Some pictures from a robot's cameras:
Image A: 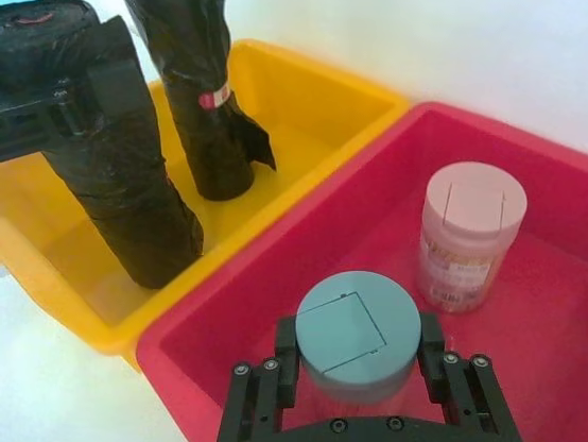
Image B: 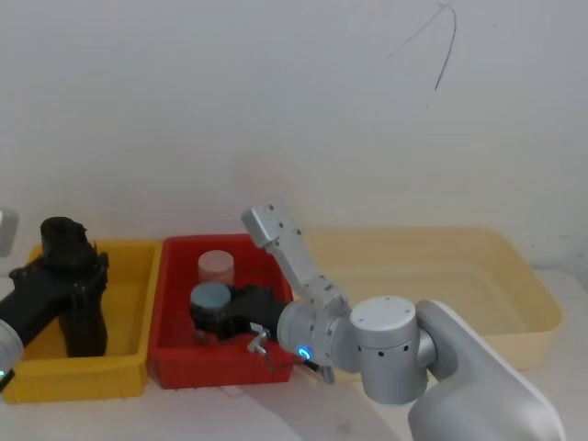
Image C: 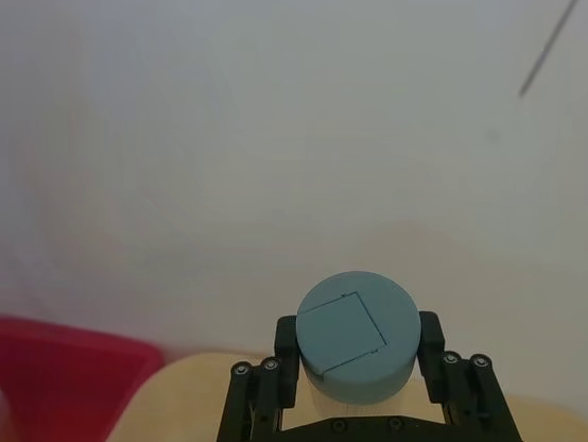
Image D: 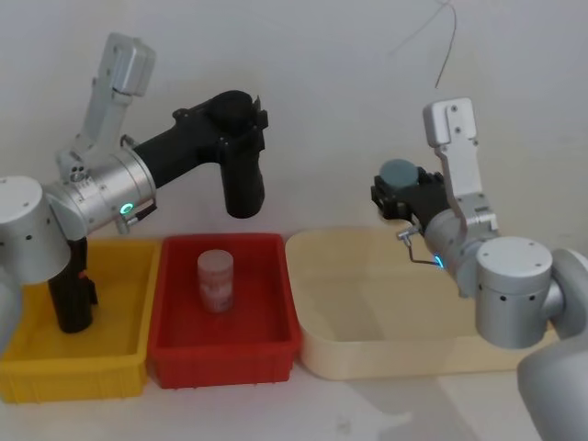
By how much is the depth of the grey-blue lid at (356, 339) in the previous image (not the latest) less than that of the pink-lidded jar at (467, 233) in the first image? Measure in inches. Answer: 1.5 in.
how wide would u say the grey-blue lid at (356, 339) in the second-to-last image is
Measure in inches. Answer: ~1.9 in.
